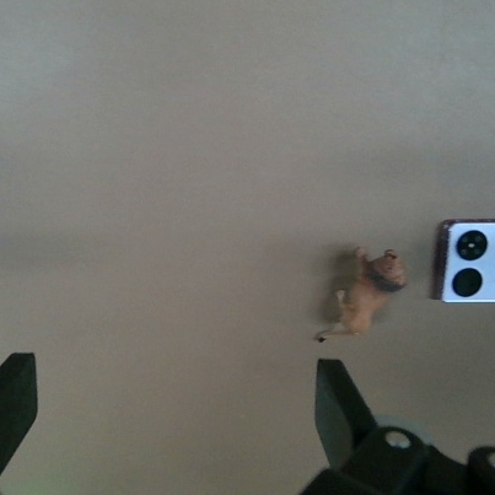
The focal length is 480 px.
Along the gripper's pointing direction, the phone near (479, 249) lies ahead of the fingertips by 30.8 cm.
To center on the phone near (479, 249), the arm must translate right.
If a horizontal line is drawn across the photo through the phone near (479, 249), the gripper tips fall below it.
